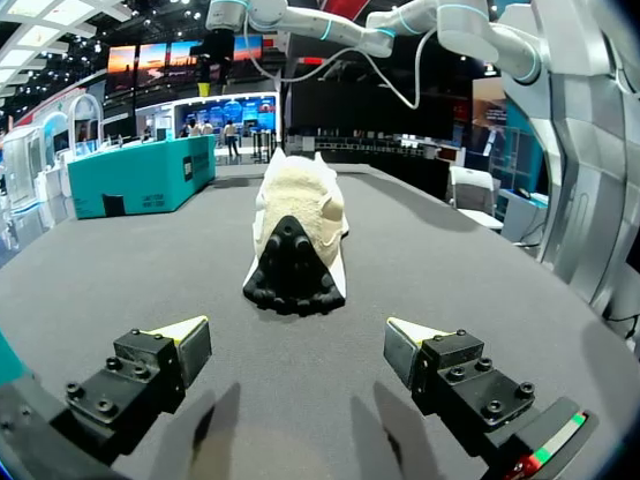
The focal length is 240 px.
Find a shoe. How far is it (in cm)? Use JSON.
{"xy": [300, 226], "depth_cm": 17.4}
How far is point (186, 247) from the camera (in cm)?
30.0
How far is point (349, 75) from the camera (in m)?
2.28
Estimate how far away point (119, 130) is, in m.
4.16
